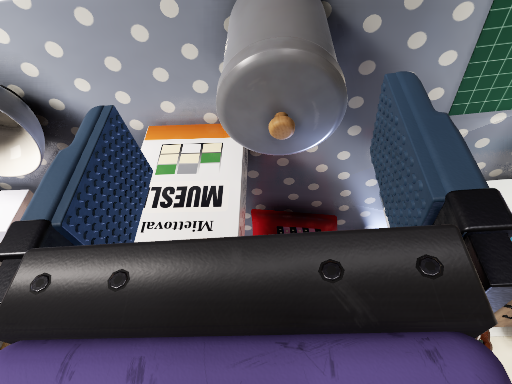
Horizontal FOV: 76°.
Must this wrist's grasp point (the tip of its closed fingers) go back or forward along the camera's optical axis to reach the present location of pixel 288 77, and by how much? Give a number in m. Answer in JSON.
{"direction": "forward", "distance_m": 0.115}

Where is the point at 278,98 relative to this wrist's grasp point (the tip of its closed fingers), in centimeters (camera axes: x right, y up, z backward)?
(2.0, 4.9, -12.7)

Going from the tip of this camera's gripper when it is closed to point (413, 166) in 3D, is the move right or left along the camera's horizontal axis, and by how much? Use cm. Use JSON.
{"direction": "right", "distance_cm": 4.4}

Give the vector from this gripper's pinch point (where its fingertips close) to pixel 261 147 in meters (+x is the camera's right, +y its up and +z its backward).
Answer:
(0.007, 0.017, -0.175)

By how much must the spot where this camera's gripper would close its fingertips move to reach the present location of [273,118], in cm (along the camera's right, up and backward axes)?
(1.6, 3.3, -12.9)

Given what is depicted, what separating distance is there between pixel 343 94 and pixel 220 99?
0.10 meters

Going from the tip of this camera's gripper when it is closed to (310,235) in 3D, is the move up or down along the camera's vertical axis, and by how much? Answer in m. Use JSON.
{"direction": "down", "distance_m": 0.034}

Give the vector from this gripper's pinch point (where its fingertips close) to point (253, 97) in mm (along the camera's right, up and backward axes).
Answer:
(0, 50, -129)

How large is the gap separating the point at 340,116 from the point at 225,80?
10.0 cm

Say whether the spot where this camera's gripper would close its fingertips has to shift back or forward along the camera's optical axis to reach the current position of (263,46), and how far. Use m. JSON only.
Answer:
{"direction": "forward", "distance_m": 0.110}

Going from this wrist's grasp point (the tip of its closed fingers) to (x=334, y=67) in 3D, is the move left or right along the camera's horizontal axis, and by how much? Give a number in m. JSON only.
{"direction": "right", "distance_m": 0.061}

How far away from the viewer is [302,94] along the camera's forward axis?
0.25 meters

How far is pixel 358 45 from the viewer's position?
37.3 cm

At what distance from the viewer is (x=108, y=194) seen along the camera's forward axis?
0.369 feet

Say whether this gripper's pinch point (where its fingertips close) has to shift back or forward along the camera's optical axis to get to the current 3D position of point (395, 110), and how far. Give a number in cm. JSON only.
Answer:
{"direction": "back", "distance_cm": 2.9}

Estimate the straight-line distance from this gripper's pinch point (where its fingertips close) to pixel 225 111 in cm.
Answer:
15.1

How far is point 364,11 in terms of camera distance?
13.53 inches

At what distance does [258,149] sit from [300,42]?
0.332ft

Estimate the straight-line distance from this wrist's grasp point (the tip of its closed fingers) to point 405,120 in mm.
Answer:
57

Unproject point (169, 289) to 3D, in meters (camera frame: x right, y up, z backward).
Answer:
(-0.017, -0.019, -0.065)
